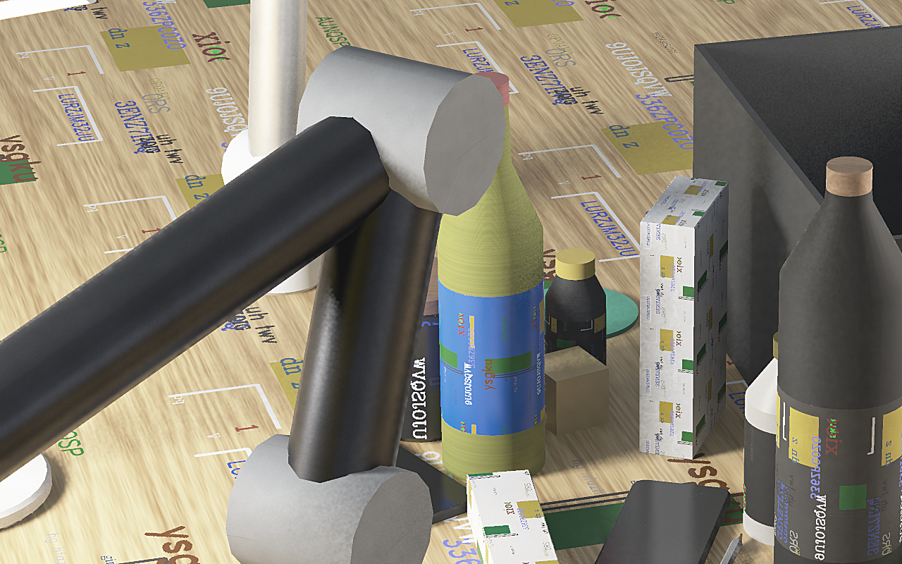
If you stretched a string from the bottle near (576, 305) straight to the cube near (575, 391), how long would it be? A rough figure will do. ~7cm
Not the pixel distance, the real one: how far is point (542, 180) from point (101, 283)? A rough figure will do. ~104cm
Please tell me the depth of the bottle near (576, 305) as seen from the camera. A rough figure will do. ~269cm
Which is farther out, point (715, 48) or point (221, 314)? point (715, 48)
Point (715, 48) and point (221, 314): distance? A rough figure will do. ~77cm
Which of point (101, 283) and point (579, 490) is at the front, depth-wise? point (101, 283)
